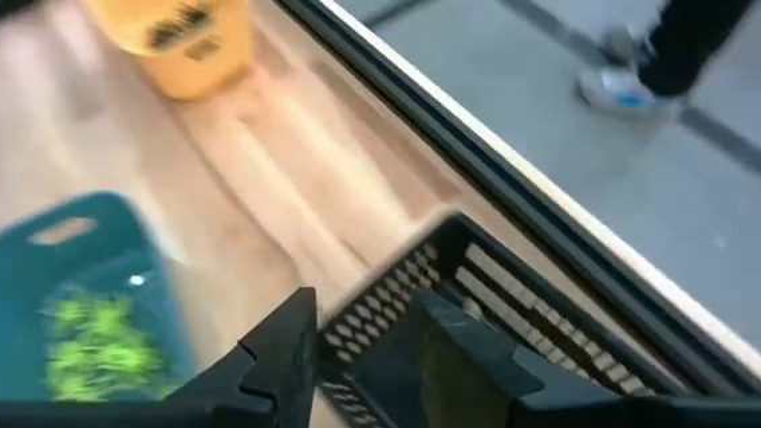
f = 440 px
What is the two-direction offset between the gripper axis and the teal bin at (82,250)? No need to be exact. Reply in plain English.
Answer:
Move the gripper 17cm to the left and 5cm down.
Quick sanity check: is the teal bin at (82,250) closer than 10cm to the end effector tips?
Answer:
No.
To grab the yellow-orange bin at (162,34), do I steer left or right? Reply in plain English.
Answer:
My answer: left.
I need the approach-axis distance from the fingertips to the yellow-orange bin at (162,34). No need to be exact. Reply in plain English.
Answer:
Close to 34cm.
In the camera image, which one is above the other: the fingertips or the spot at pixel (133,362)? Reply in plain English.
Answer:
The fingertips appear above the spot at pixel (133,362) in the camera image.
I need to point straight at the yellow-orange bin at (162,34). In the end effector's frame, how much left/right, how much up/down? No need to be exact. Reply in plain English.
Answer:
Go 17cm to the left and 9cm up.
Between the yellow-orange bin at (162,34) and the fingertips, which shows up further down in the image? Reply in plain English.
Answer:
The fingertips are further down in the image.
